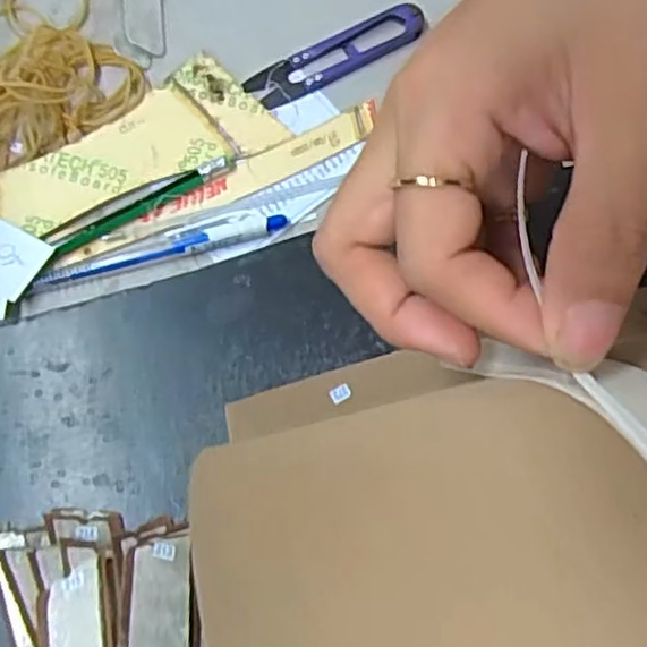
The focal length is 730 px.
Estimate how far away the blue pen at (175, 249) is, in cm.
34.0
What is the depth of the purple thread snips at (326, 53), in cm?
36.5
